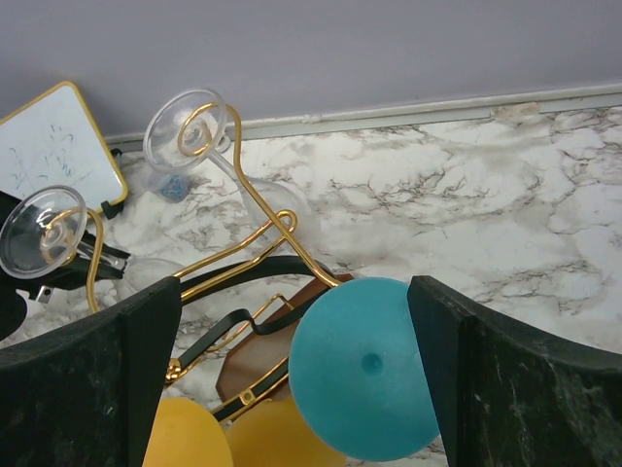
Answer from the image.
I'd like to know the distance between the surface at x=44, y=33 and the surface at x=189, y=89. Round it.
8 inches

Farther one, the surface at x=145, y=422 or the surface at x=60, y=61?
the surface at x=60, y=61

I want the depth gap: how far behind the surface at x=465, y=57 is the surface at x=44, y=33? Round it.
3 inches

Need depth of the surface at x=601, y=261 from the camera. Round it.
15 inches

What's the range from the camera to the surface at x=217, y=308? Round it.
20 inches

